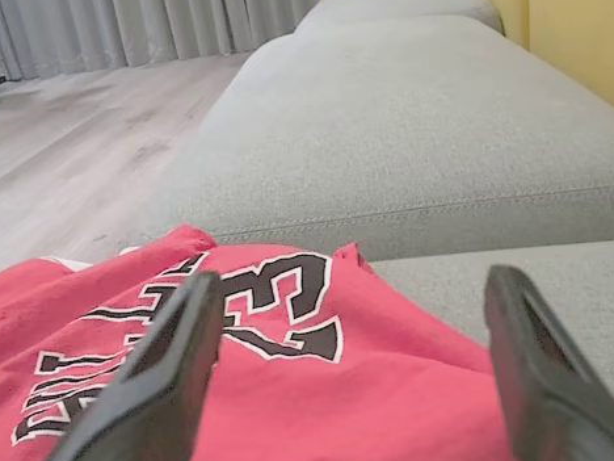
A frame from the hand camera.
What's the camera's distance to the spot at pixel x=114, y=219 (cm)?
Somewhere near 158.6 cm.
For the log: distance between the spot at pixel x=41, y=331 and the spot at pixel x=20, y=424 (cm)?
I'd say 8.2 cm.
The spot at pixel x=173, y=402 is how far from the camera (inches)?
Around 3.3 in.
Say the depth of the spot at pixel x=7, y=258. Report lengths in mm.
Roughly 1479 mm.
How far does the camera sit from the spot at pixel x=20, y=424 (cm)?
About 28.0 cm from the camera.
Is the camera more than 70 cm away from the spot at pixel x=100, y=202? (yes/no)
yes
